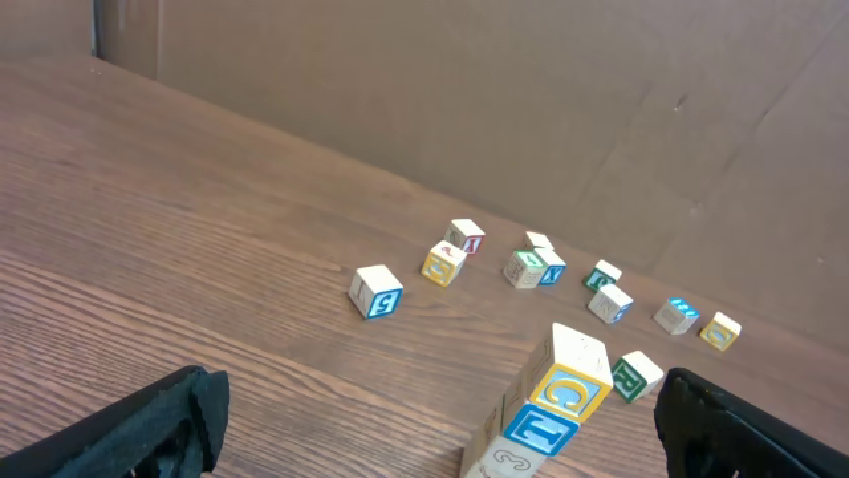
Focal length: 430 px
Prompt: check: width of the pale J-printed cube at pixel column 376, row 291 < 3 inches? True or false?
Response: true

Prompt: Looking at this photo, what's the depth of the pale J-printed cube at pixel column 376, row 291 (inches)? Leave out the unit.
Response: 13.3

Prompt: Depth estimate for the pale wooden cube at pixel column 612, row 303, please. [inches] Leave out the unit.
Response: 18.6

